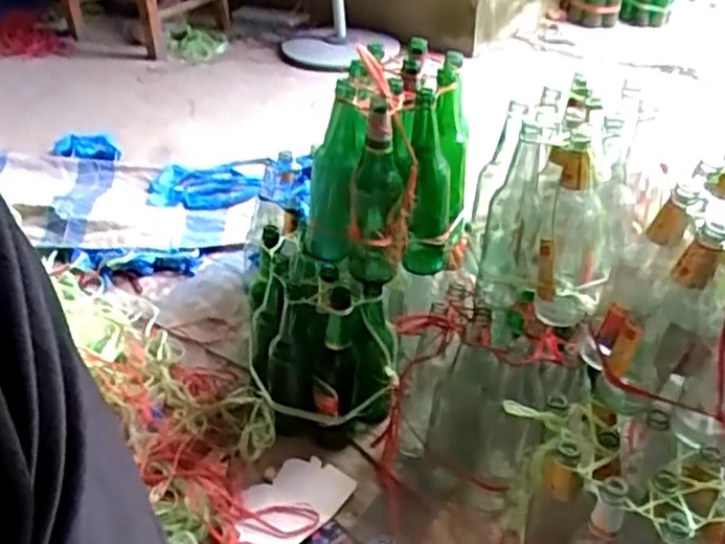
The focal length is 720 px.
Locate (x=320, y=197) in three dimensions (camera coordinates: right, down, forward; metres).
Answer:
(-0.059, -0.106, 1.027)

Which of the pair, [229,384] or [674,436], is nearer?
[674,436]

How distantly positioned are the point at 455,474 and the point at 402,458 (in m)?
0.085

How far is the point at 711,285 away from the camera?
0.710 m

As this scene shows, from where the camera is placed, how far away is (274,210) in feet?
4.053

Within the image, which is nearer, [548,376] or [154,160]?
[548,376]

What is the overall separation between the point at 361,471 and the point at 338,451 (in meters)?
0.046

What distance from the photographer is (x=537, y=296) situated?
0.944m

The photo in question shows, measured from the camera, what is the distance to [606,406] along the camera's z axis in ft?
2.727

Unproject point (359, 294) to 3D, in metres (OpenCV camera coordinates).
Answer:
(-0.004, 0.031, 0.999)

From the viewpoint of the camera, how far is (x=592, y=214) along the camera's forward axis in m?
0.847

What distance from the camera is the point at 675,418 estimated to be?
0.800m

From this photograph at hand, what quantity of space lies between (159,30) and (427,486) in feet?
6.102

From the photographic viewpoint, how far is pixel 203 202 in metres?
1.625

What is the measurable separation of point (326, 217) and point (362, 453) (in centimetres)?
36.2

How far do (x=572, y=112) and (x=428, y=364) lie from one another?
395mm

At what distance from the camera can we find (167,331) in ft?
4.206

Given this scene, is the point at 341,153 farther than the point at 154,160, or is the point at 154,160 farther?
the point at 154,160

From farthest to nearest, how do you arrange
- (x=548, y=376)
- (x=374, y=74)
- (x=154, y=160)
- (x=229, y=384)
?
(x=154, y=160) > (x=229, y=384) > (x=548, y=376) > (x=374, y=74)

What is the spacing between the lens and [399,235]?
3.204 ft

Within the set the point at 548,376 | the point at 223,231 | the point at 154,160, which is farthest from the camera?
the point at 154,160

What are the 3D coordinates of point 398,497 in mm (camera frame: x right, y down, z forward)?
(52, 326, 1040)

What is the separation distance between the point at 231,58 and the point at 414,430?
6.145 ft
